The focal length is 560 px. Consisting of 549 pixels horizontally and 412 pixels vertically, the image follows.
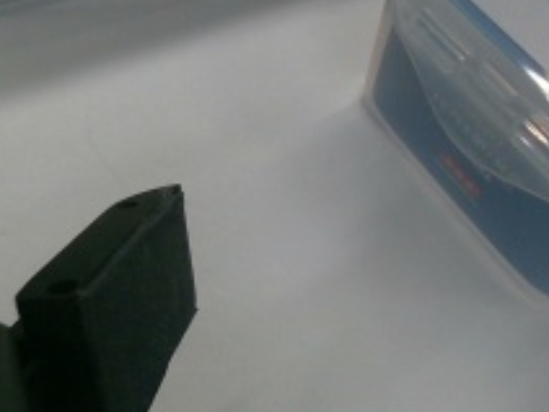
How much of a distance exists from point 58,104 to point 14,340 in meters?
0.138

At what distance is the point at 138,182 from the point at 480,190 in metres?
0.108

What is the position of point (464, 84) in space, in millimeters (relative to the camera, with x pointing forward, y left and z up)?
(152, -53, 34)

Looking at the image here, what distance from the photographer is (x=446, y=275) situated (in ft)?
0.572

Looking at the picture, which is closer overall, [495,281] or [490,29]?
[490,29]

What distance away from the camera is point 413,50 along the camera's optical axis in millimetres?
166

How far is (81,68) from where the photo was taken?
20.9 centimetres

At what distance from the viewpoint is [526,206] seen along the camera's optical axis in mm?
155

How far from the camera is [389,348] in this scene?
15.9 centimetres

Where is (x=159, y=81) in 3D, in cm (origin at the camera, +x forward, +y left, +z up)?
(20.9, 4.0, 4.4)

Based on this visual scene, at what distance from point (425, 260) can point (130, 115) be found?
11.1cm

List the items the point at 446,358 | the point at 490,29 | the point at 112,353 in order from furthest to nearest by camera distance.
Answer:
the point at 446,358 → the point at 490,29 → the point at 112,353

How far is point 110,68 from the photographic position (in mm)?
211

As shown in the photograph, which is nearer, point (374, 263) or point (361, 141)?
point (374, 263)

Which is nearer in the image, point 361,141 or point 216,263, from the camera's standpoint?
point 216,263

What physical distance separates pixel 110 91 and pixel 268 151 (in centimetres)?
5.9

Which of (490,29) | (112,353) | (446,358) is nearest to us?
(112,353)

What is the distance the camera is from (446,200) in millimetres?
191

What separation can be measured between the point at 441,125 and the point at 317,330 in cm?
7.4

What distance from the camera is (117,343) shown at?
80 millimetres

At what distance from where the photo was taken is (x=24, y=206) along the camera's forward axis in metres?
0.176

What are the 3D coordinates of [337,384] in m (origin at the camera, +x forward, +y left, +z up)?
(0.152, -0.018, -0.050)

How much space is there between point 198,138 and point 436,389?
0.368 ft
